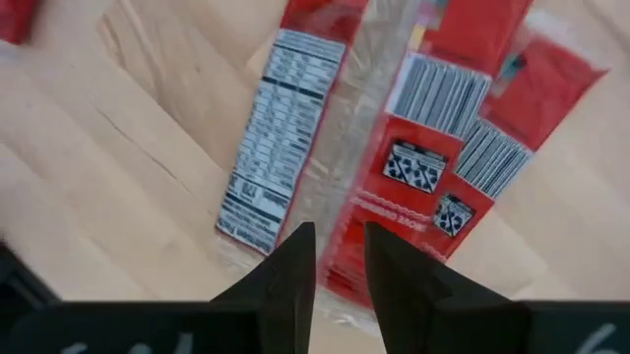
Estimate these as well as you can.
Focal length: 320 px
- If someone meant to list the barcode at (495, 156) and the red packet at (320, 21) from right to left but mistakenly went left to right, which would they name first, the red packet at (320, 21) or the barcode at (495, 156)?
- The red packet.
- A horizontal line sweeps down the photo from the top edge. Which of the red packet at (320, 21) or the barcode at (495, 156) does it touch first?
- The red packet.
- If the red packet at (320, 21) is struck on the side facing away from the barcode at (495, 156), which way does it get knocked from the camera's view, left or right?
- Right.
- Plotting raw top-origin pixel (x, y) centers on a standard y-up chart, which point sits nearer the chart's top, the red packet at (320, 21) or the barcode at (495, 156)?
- The barcode.
